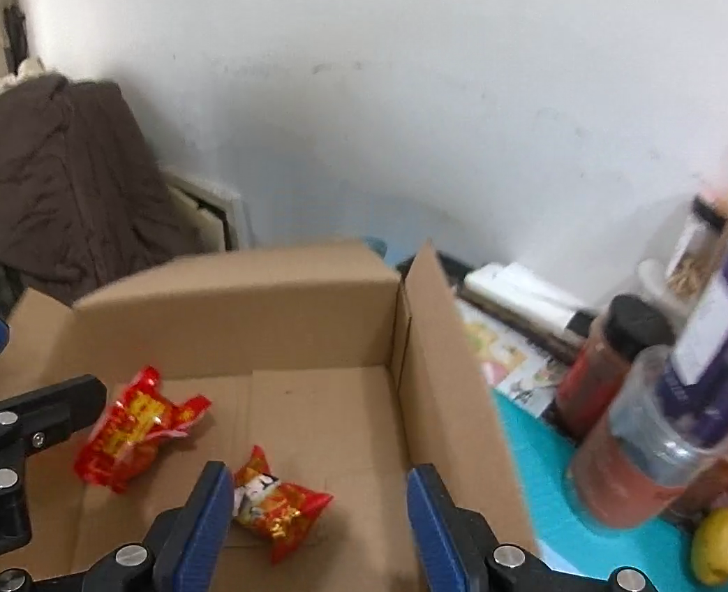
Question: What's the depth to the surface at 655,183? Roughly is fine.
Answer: 12 in

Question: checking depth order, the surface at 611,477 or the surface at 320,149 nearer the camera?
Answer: the surface at 611,477

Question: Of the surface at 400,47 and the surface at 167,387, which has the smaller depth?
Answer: the surface at 167,387

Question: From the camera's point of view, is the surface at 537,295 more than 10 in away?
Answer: yes

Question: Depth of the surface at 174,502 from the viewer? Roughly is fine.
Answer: 9 in

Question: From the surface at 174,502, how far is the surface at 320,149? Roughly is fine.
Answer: 19 in

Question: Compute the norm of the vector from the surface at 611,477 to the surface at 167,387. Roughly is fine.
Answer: 13 in

